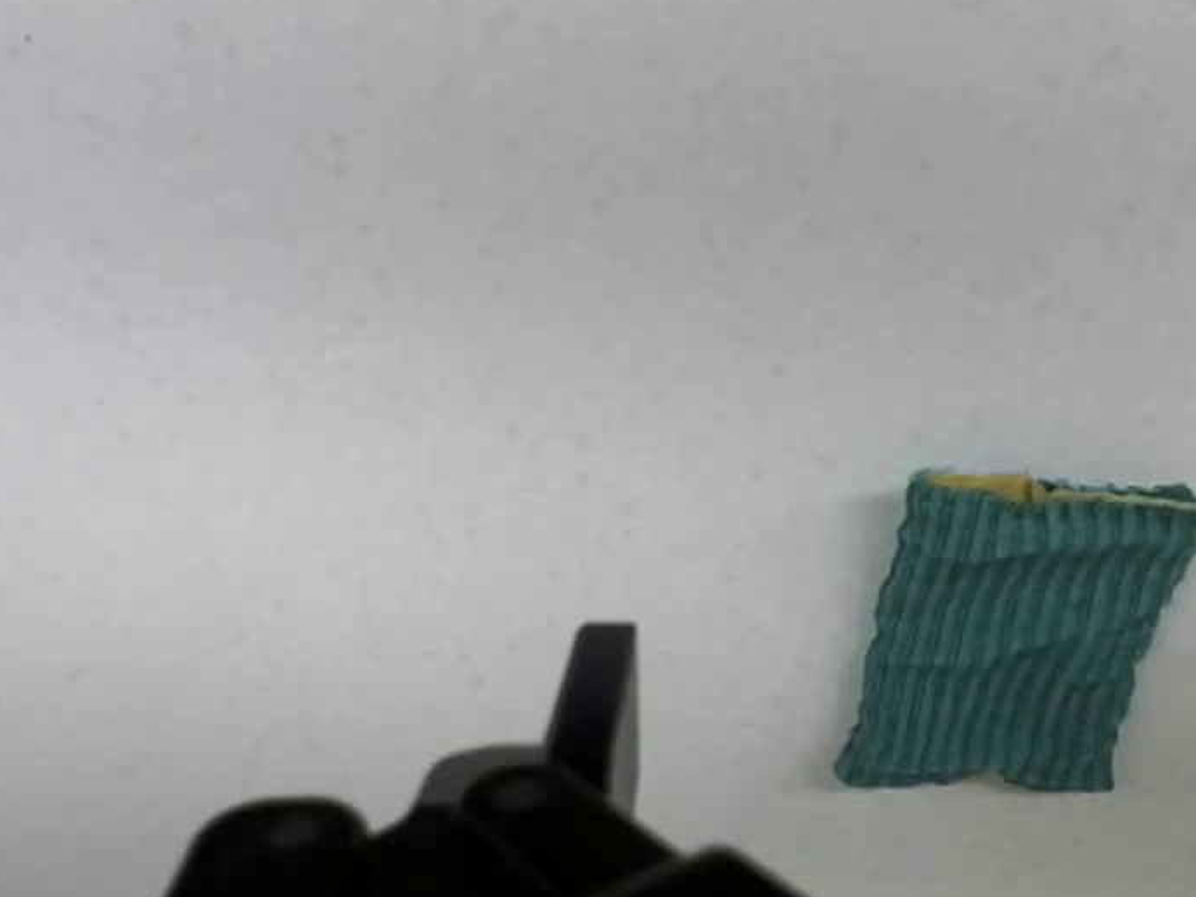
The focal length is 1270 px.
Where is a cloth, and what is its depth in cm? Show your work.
Position in the image: (1037, 570)
Edge pixels: (877, 600), (1136, 666)
Apparent size = sqrt((1136 - 877)^2 + (666 - 600)^2) = 267 px
True size ≈ 7.7 cm
Distance from the camera = focal length * true size / apparent size = 1270 * 7.7 / 267 = 36.6 cm
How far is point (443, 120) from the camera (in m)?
0.32
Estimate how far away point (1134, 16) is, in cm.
30.9
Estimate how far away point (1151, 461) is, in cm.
35.4
